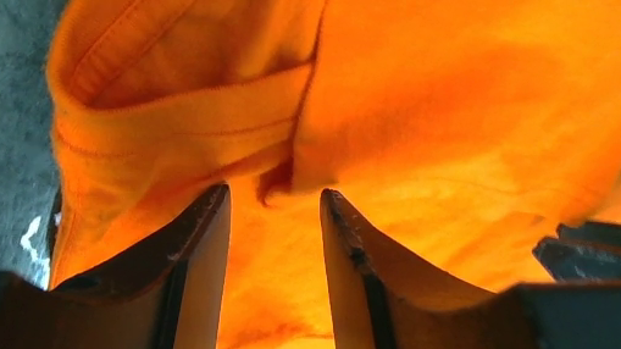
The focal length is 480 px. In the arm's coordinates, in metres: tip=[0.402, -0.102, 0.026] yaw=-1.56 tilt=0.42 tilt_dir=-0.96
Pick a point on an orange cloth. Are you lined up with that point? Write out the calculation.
Orange cloth: at (421, 29)
Where the gripper would land: (264, 178)
Offset right in the image: about 0.049 m
Offset up in the image: about 0.047 m
Image right, in the arm's axes = (cos(yaw), sin(yaw)) = (cos(-1.56), sin(-1.56)) = (0.011, -1.000)
Image up, in the arm's axes = (-sin(yaw), cos(yaw)) = (1.000, 0.011)
Move = offset right * image right + offset up * image up = 0.049 * (0.011, -1.000) + 0.047 * (1.000, 0.011) = (0.048, -0.048) m
New position = tip + move = (0.402, -0.102) + (0.048, -0.048) = (0.450, -0.150) m
Distance to move = sqrt(0.048^2 + (-0.048)^2) = 0.068 m
Lined up (within 0.02 m)? 0.068 >= 0.02, so no
